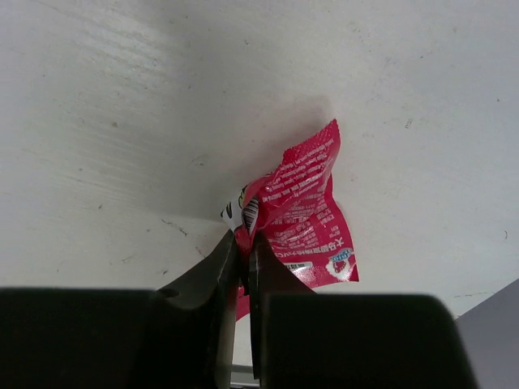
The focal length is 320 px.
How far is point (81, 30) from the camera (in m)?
0.10
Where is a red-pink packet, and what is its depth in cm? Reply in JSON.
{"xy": [289, 204], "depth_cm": 13.2}
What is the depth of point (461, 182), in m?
0.15
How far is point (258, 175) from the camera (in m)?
0.14
